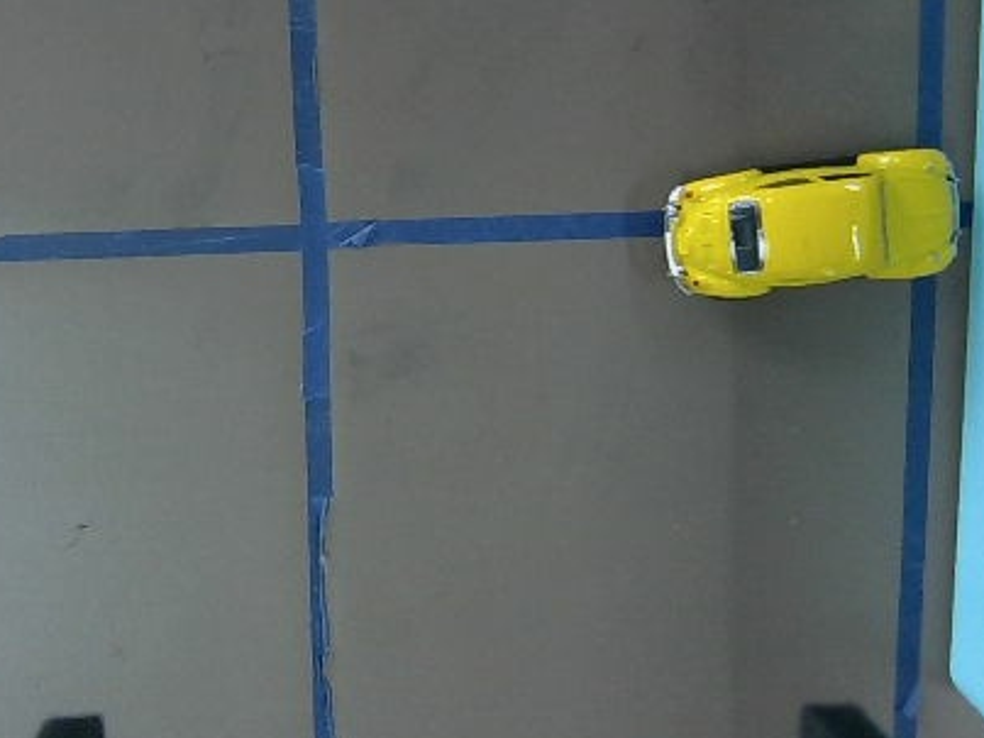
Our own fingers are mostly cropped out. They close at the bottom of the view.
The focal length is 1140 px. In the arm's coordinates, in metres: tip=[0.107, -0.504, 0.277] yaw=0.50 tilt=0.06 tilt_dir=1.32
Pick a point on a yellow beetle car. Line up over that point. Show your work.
Yellow beetle car: pixel (750, 233)
Spot straight below the gripper: (365, 425)
Error right in the image ≈ 0.138 m
Error up in the image ≈ 0.071 m
Image right, in the arm's axes = (cos(yaw), sin(yaw)) = (cos(0.50), sin(0.50)) = (0.878, 0.479)
Image up, in the arm's axes = (-sin(yaw), cos(yaw)) = (-0.479, 0.878)
Move = error right · image right + error up · image up = 0.138 · (0.878, 0.479) + 0.071 · (-0.479, 0.878) = (0.087, 0.128) m
Goal = tip + move = (0.107, -0.504) + (0.087, 0.128) = (0.194, -0.376) m
Distance to move = √(0.087² + 0.128²) = 0.155 m
Lined up to begin with (within 0.02 m)? 0.155 ≥ 0.02, so no
